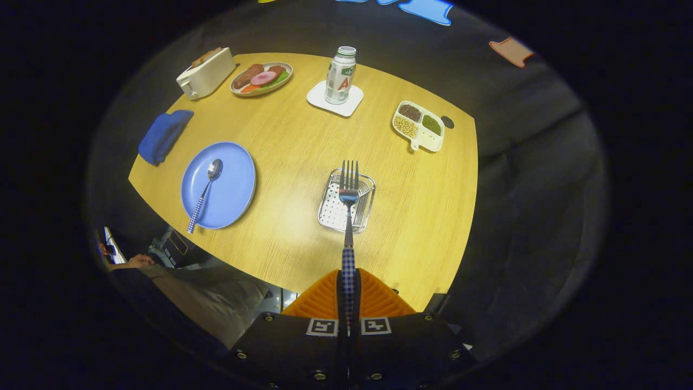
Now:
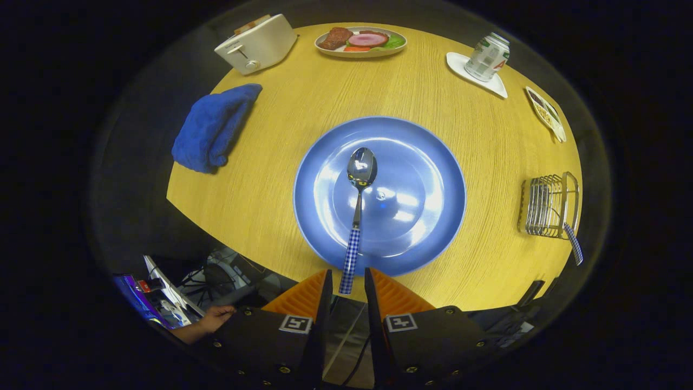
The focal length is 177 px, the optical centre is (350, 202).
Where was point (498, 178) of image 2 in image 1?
[299, 179]
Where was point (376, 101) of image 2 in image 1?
[238, 129]
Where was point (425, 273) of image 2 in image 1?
[239, 240]
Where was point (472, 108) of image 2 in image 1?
[302, 130]
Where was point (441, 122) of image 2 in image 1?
[268, 142]
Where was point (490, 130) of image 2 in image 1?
[308, 145]
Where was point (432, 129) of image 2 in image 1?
[260, 148]
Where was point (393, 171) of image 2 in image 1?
[227, 172]
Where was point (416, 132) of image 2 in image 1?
[242, 150]
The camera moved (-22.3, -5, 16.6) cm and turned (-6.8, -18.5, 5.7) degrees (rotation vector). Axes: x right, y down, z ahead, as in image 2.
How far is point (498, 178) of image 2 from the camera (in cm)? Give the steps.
In image 1: (299, 179)
Lens distortion: too large to triangulate
Estimated depth ~ 20.0 cm
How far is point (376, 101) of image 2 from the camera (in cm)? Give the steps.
In image 1: (238, 129)
Lens distortion: too large to triangulate
Estimated depth ~ 23.4 cm
